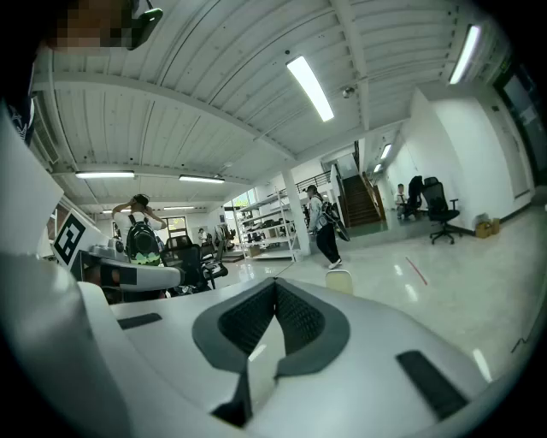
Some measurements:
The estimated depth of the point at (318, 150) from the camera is 3.05 metres.
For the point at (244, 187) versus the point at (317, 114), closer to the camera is the point at (317, 114).
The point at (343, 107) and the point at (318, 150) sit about 1.28 metres from each other.
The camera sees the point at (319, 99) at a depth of 1.30 metres.
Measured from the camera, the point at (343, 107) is 1.82 metres away.
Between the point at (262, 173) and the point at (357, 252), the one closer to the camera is the point at (357, 252).
